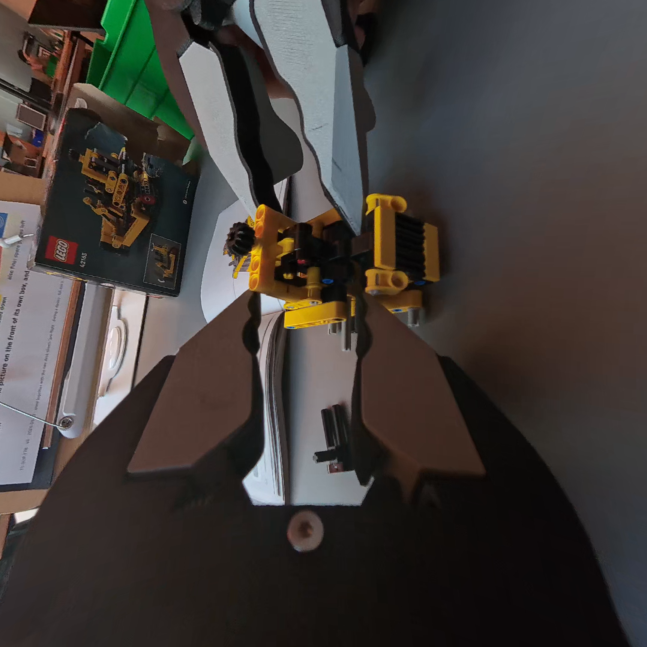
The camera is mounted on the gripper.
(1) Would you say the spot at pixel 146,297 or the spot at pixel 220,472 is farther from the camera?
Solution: the spot at pixel 146,297
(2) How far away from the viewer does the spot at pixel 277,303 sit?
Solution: approx. 205 mm
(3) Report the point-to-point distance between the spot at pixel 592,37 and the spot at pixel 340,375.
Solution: approx. 171 mm
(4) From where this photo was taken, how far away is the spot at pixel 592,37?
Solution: approx. 116 mm
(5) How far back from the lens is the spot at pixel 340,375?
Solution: approx. 168 mm
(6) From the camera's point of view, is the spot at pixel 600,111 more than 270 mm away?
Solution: nope
